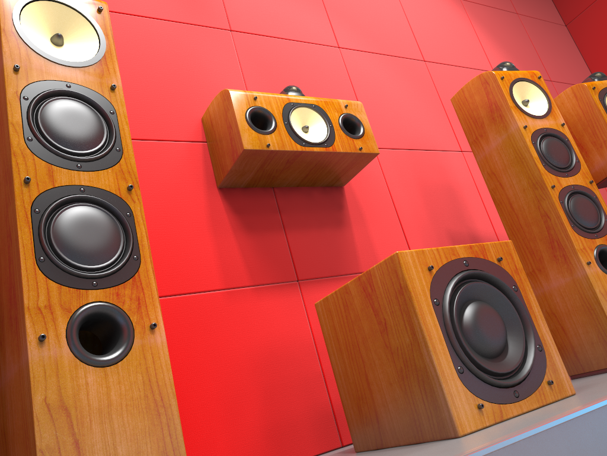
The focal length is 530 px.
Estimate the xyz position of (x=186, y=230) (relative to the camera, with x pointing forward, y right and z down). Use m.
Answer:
(1.54, -0.34, 0.01)

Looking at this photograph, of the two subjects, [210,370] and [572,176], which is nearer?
[210,370]

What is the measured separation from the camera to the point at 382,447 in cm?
112

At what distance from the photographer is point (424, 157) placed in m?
2.20

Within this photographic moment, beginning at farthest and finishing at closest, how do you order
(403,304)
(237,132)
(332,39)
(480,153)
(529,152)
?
(332,39)
(480,153)
(529,152)
(237,132)
(403,304)

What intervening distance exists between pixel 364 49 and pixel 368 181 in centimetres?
70

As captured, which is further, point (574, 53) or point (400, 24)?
point (574, 53)

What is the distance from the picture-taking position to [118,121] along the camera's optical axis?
0.97 metres

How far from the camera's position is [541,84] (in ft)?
5.88

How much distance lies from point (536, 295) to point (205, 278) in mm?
1047

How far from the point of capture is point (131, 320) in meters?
0.83

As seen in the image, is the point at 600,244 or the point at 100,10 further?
the point at 600,244

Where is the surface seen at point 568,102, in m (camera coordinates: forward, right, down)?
(2.12, 1.07, -0.51)

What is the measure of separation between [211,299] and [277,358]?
25 centimetres

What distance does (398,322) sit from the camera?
106 centimetres

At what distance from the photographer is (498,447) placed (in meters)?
0.74

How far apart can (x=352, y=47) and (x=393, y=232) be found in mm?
881

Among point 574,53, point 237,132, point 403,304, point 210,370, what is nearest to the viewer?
point 403,304

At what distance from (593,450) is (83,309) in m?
0.82

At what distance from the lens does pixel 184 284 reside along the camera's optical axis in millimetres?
1470

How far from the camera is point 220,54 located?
6.24 ft

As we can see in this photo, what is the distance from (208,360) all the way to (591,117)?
1684mm

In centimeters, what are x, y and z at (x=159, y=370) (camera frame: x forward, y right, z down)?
(82, -22, 22)
